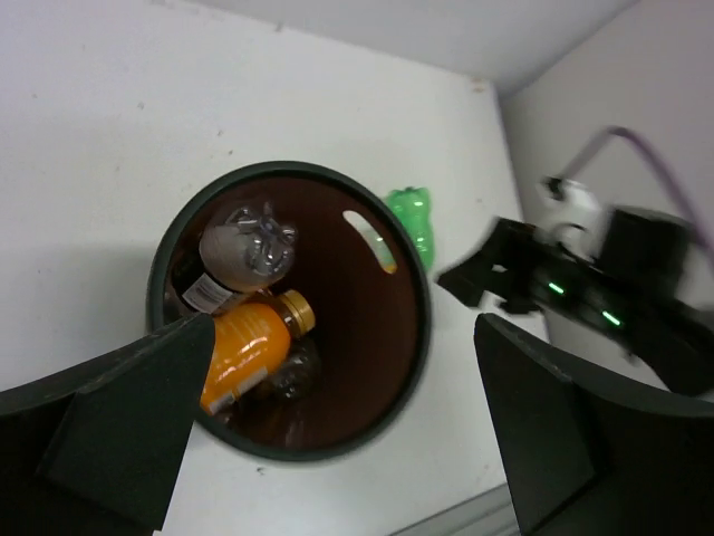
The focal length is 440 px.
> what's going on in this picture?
a gripper's dark fingers are over a round bin holding an orange bottle and some clear plastic ones, with a small green item beside it on a white surface and a blurry black robot gripper off to the right.
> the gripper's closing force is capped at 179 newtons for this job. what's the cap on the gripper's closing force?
it's capped at 179 newtons.
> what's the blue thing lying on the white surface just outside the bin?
the thing lying just outside the bin is actually green, not blue, and it looks like a small plastic bottle.
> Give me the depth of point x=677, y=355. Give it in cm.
32.8
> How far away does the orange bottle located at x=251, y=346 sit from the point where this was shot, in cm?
34.0
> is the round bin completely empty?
no, there are a few things inside it.
